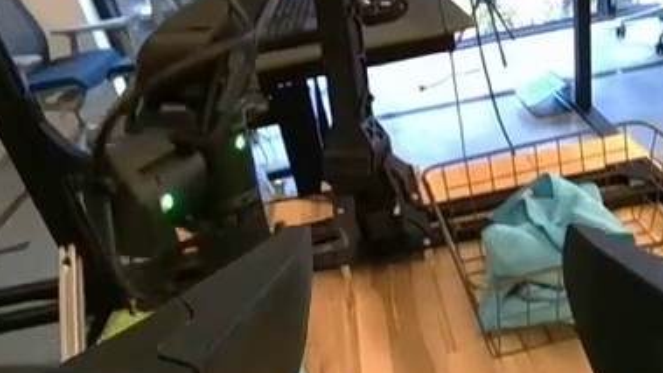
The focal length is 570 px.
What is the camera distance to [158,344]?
65 millimetres

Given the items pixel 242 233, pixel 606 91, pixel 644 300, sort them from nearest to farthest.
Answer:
pixel 644 300 → pixel 242 233 → pixel 606 91

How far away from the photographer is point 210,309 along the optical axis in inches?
2.89

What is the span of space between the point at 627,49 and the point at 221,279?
3.765m

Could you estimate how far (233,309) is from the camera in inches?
2.87

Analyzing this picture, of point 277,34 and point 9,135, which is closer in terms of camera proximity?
point 9,135

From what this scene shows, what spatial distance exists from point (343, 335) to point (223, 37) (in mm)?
363

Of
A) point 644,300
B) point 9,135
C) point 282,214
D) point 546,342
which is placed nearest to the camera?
point 644,300

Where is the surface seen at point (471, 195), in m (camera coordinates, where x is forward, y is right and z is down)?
(0.779, 0.196, 0.012)

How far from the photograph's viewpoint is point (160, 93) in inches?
16.50

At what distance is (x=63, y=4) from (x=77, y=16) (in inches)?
3.76

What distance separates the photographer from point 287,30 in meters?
1.130

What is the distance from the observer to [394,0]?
3.901ft

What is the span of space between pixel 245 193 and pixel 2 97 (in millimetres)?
330

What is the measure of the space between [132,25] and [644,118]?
2766mm

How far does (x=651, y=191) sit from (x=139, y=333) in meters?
0.773

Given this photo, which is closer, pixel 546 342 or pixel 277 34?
pixel 546 342

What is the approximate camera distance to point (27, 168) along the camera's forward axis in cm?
65.7

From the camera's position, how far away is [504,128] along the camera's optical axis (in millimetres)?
2770

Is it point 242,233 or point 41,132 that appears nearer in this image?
point 242,233

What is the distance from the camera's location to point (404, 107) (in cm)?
322.7

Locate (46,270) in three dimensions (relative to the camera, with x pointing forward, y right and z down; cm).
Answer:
(255.8, -119.7, 34.9)

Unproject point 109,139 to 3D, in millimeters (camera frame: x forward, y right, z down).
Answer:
(381, -142, -31)
